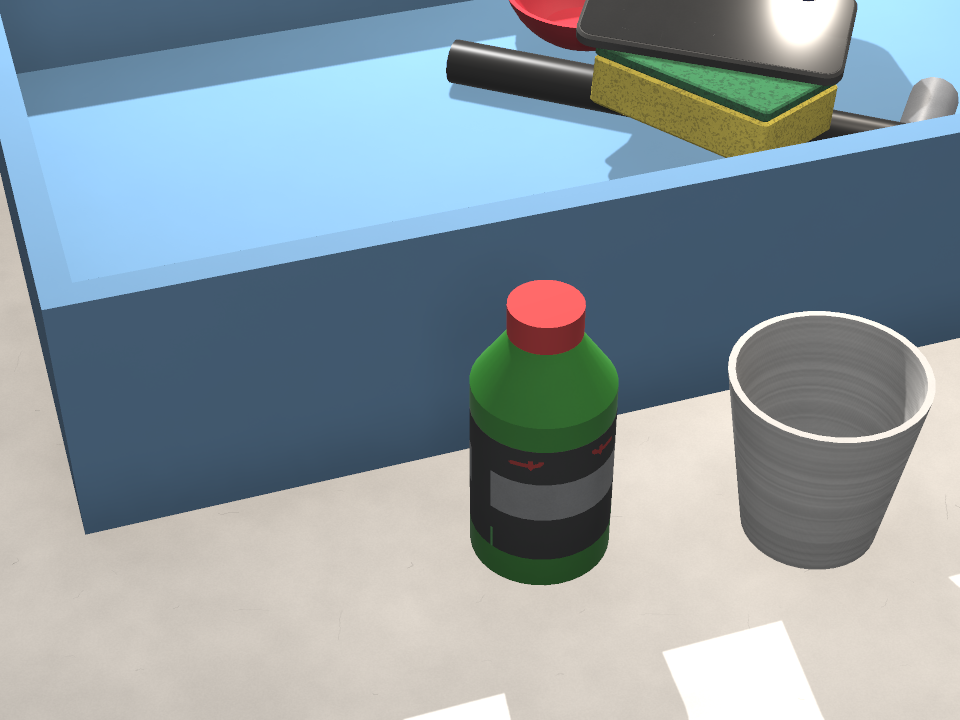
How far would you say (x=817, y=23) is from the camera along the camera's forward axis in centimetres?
95.1

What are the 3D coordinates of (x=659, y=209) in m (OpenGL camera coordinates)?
(0.075, 0.063, -0.757)

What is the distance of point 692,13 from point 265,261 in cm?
34.6

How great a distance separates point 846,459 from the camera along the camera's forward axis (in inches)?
27.37

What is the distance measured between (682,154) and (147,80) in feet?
1.02

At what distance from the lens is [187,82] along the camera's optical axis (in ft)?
3.42

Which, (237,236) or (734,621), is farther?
(237,236)

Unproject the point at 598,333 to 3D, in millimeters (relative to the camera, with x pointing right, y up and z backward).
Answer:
(52, 12, -789)

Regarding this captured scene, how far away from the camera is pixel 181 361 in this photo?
2.378ft

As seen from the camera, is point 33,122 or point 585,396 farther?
point 33,122

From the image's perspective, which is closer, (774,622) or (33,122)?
(774,622)

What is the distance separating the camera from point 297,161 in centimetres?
98.0

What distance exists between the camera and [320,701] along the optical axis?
0.69 m

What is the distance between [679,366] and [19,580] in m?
0.30

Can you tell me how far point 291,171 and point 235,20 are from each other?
150mm

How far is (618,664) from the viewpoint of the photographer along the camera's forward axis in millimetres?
709

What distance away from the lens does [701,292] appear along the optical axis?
0.79m

